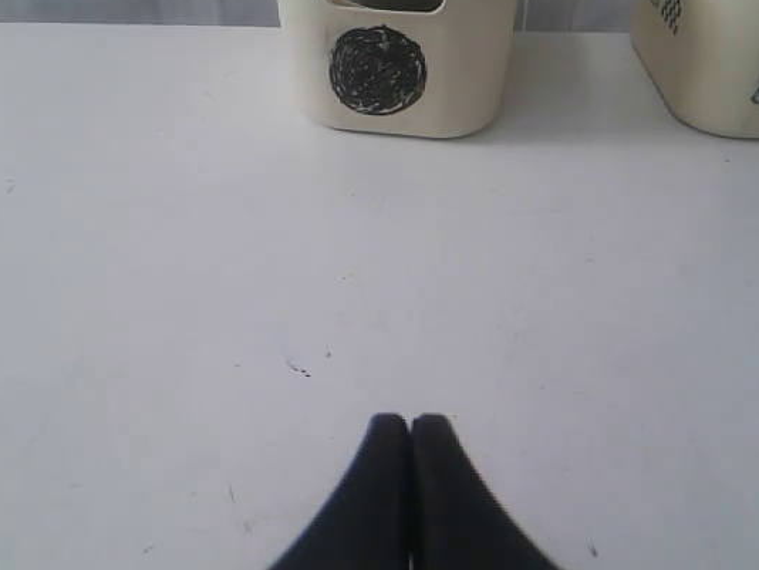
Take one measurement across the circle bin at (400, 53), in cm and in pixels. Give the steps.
True span: about 14.8 cm
Opposite edges: (290, 53), (508, 53)
Span in pixels = 508 - 290 = 218 px
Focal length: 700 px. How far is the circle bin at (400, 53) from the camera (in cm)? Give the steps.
Depth = focal length * true span / span in pixels = 700 * 14.8 / 218 = 47.5 cm
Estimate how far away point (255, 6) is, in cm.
72.7
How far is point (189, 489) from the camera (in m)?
0.28
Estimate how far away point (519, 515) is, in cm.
27.0
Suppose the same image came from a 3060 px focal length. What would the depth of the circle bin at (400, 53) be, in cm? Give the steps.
Depth = focal length * true span / span in pixels = 3060 * 14.8 / 218 = 207.7 cm
